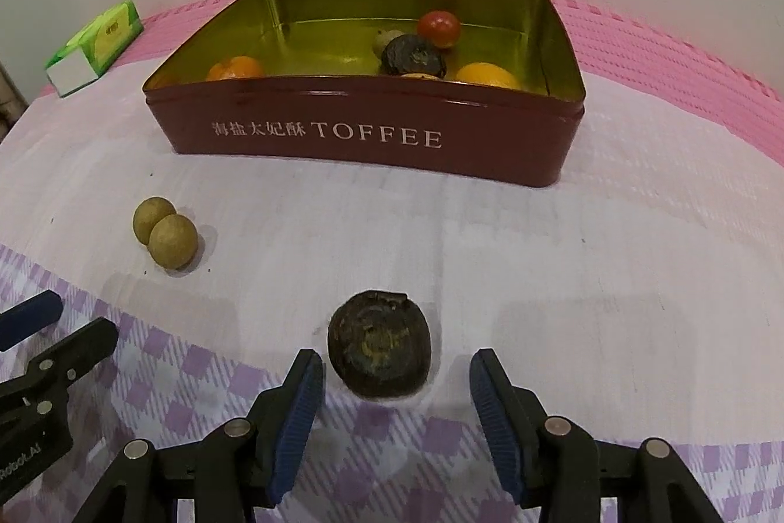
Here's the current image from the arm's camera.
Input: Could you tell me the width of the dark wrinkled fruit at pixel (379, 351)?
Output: That'd be about 0.034 metres.
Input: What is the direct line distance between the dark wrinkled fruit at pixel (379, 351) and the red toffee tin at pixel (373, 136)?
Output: About 0.098 metres, straight-line.
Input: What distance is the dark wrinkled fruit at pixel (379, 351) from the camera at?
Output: The dark wrinkled fruit at pixel (379, 351) sits about 0.110 metres away.
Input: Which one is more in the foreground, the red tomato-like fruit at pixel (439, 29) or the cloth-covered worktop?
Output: The cloth-covered worktop is nearer.
